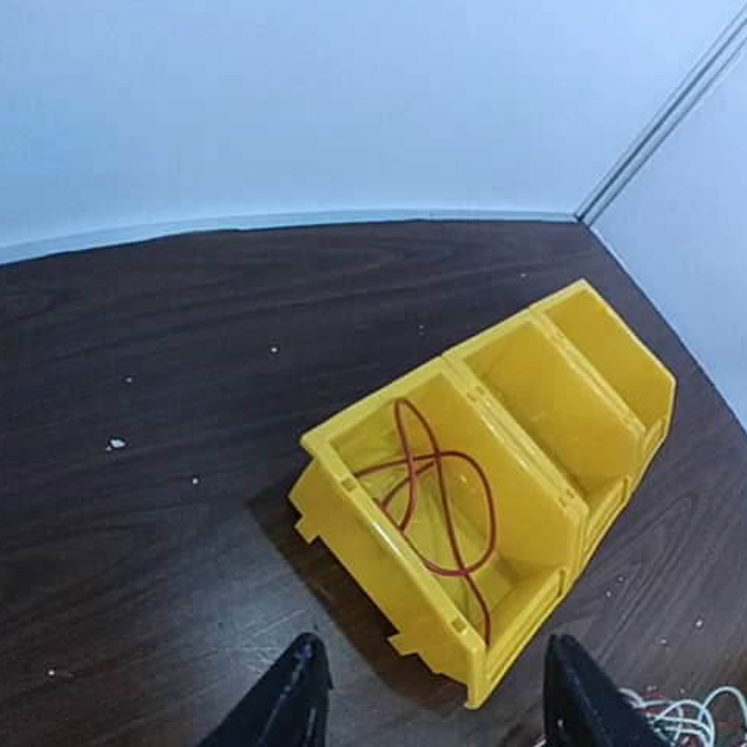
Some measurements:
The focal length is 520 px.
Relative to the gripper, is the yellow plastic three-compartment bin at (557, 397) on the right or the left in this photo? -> Right.
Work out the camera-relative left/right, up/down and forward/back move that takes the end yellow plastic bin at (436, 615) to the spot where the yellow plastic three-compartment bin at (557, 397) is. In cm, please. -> Right 10.4 centimeters, up 10.4 centimeters and forward 18.9 centimeters.
